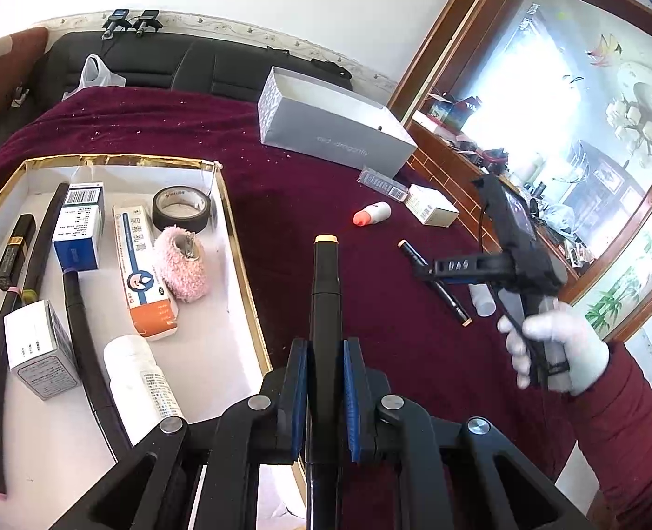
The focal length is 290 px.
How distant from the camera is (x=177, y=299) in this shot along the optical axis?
0.614 feet

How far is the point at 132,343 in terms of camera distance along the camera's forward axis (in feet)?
0.41

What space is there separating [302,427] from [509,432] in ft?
0.97

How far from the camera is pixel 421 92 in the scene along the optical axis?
142.9cm

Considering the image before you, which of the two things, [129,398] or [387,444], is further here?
[129,398]

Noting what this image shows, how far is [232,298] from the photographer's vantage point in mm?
193

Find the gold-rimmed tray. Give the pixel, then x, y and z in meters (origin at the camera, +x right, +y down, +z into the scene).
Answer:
(242, 284), at (-0.054, 0.012, 0.178)

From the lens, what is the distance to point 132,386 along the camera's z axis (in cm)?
10.7

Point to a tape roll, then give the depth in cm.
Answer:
(180, 208), 25.2 cm

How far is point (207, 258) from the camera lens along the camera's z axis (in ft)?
0.74

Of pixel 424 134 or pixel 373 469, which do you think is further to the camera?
pixel 424 134

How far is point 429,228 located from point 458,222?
0.542 ft

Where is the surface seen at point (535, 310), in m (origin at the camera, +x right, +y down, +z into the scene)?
(0.196, 0.040, 0.212)

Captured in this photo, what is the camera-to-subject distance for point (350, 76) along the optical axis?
1.47 meters

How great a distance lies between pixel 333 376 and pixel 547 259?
21.4cm

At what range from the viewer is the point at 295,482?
106 millimetres

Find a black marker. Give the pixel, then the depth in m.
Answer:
(326,296), 0.129 m

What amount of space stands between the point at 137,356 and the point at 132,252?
91 millimetres

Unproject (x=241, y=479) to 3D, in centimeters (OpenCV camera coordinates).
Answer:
(-1.8, 4.7, 4.7)

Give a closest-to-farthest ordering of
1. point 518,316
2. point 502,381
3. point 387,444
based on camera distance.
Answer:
point 387,444 < point 518,316 < point 502,381
